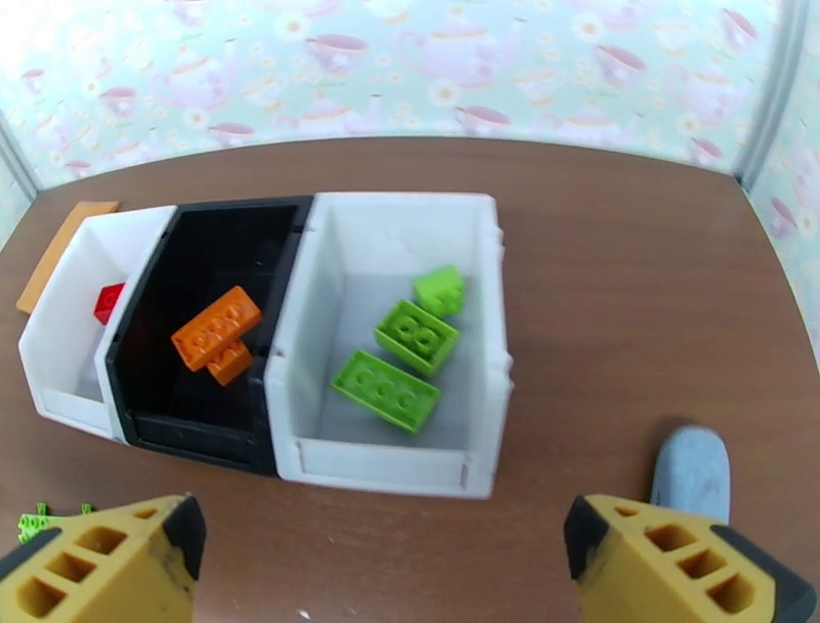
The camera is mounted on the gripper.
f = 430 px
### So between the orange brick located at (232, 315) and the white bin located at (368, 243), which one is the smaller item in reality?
orange brick

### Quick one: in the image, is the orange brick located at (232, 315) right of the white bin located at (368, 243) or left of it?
left

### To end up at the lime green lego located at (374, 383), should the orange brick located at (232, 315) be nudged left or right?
right

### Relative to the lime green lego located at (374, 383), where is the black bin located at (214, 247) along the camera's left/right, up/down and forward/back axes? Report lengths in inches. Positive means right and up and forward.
-5.3, 3.9, 2.0

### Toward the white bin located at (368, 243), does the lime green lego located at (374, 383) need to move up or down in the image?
up

